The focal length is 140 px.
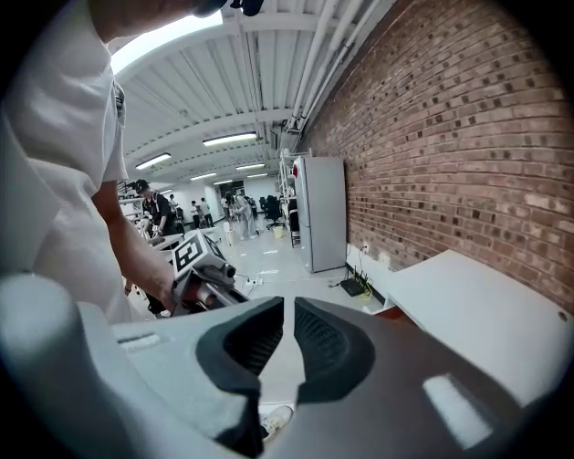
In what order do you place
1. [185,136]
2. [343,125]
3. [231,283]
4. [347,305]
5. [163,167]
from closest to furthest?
[231,283] < [347,305] < [343,125] < [185,136] < [163,167]

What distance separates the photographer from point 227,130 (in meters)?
2.712

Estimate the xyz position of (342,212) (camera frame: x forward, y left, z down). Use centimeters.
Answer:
(165.5, -69.9, -21.8)

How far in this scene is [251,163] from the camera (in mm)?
4224

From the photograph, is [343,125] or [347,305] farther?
[343,125]

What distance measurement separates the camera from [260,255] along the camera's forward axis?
261.0 cm

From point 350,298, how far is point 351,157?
1563 mm

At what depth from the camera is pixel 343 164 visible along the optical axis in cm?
151.5

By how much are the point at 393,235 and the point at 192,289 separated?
4.298 ft

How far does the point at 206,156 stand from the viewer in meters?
3.889

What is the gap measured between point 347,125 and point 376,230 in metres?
1.245

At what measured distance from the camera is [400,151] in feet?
2.497

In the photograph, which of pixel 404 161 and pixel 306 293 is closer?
pixel 404 161

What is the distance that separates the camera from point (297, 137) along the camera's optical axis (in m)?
3.097

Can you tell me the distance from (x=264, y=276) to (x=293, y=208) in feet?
4.721

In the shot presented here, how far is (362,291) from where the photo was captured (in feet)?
4.299

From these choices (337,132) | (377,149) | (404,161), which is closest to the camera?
(404,161)

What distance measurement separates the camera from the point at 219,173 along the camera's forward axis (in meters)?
4.169

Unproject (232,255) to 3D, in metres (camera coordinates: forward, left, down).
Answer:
(2.746, 1.144, 0.535)

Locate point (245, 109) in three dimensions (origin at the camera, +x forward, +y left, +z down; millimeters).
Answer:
(2114, 796, -2338)

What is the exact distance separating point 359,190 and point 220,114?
2.882 m

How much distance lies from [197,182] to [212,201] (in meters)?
0.905
